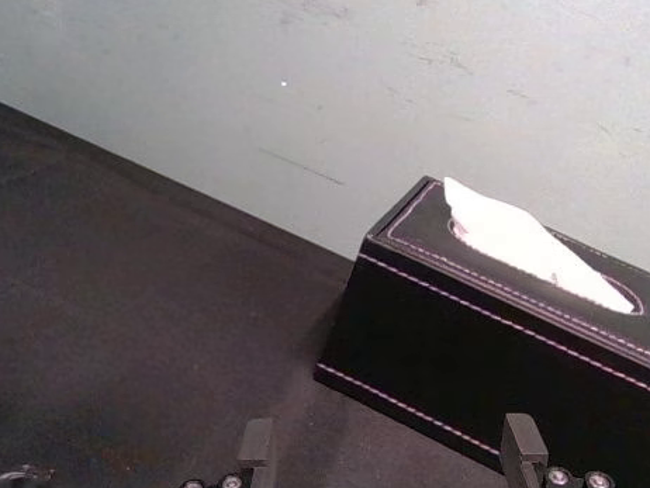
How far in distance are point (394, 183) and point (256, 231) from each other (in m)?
0.282

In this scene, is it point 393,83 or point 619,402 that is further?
point 393,83

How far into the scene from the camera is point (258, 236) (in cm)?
43.6

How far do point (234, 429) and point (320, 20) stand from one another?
0.521 meters

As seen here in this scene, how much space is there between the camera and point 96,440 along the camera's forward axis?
239mm

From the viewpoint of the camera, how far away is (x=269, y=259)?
1.355 ft

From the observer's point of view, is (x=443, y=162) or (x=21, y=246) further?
(x=443, y=162)

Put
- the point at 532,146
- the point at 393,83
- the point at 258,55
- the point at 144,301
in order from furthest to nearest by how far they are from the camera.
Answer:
the point at 258,55
the point at 393,83
the point at 532,146
the point at 144,301

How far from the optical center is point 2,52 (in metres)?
0.855

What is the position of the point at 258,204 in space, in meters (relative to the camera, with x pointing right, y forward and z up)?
(-0.090, 0.769, 0.053)

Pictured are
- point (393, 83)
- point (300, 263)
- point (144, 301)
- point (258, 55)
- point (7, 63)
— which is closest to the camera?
point (144, 301)

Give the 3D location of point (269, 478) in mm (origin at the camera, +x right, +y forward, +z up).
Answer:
(-16, 158, -69)

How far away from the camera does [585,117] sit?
0.570 m

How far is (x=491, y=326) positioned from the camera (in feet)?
0.846

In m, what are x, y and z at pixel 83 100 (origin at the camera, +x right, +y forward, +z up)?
(-0.344, 0.827, 0.204)

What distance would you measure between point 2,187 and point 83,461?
0.802 feet

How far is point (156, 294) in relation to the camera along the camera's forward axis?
1.116 ft

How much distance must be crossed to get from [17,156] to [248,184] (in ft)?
1.150

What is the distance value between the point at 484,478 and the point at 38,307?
0.255m

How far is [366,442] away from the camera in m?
0.280

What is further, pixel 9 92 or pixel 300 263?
pixel 9 92

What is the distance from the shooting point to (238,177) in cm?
76.7

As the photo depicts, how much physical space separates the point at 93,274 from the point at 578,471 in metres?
0.294
